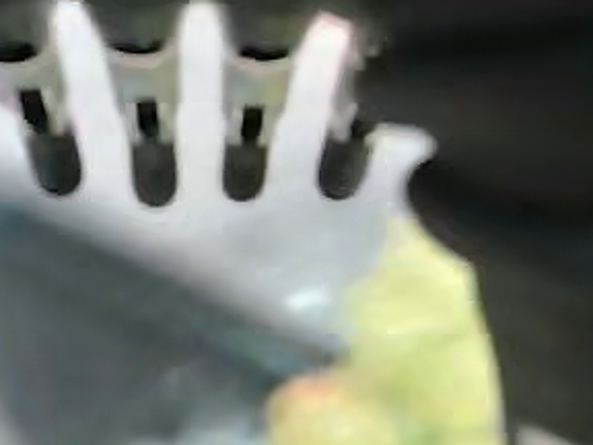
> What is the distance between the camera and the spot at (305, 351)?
Around 249 mm.
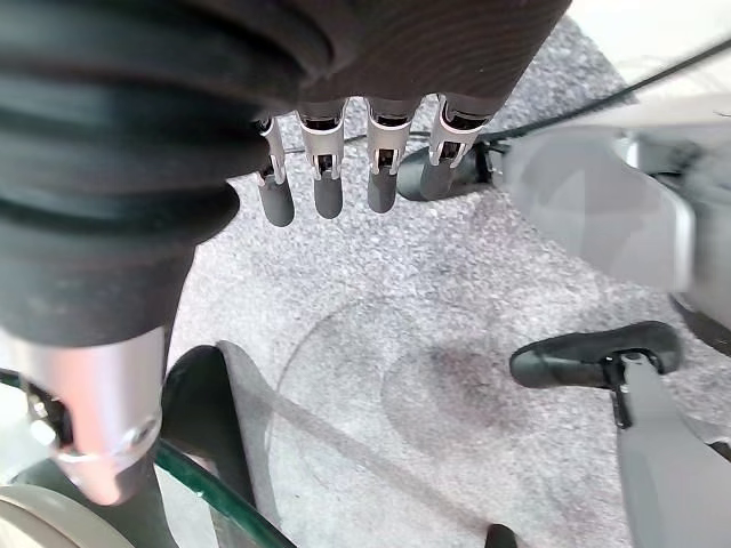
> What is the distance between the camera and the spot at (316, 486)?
Around 758 mm.
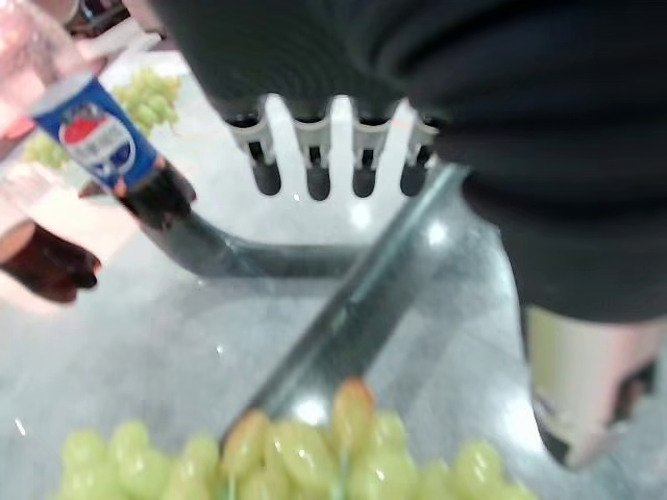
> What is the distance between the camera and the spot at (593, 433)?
Around 72 mm.
